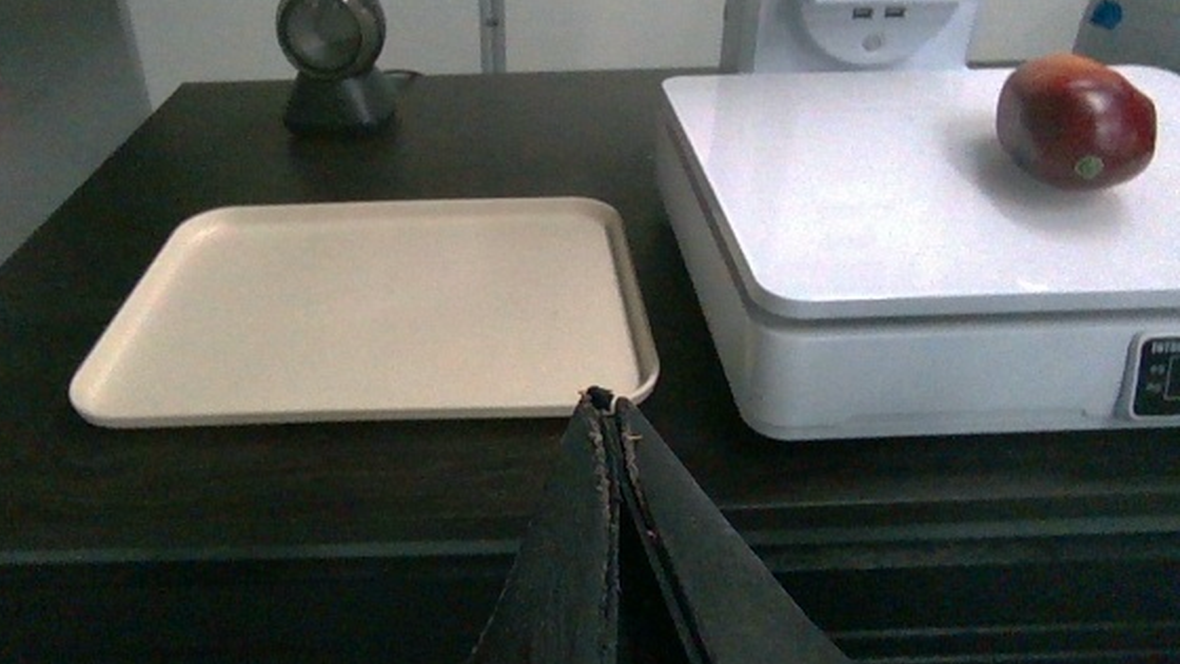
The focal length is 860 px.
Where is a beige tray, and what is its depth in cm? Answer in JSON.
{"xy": [418, 306], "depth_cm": 50.8}
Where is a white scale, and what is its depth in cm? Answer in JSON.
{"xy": [985, 342], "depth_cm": 35.7}
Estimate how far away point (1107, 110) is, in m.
0.397
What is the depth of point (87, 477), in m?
0.397
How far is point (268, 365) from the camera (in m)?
0.464
